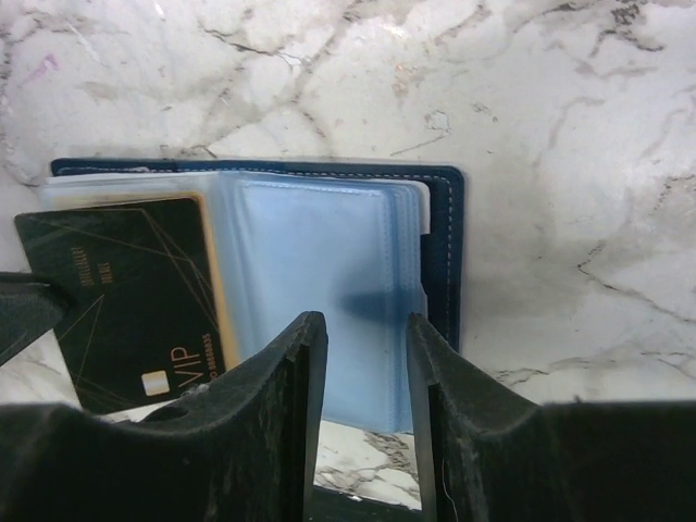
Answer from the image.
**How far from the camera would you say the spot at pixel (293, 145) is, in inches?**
6.1

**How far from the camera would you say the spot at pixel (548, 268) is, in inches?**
5.4

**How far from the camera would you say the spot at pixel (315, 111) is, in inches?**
5.8

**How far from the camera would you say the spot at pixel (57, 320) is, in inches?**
6.4

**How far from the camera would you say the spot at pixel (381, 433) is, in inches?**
7.6

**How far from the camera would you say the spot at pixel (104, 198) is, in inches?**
6.5

